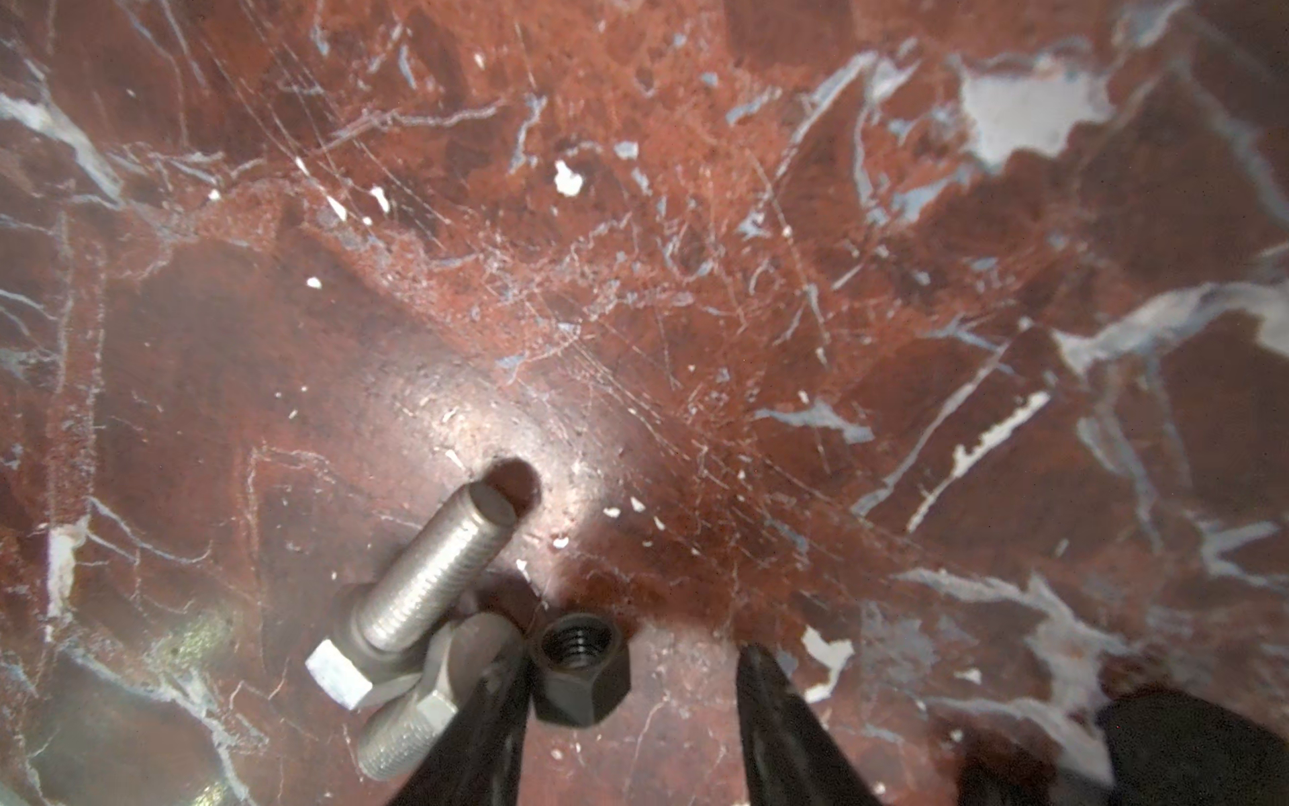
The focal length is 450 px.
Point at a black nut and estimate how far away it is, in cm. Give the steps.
Location: (579, 673)
Opposite edges: (536, 673), (629, 666)
Size in pixels = √((629 − 536)² + (673 − 666)²) = 93 px
Actual size ≈ 1.8 cm
Distance from the camera = focal length × actual size ÷ size in pixels = 450 × 1.8 ÷ 93 = 8.7 cm
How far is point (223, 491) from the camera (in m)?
0.123
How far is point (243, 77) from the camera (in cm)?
9.9
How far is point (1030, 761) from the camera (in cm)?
9.4
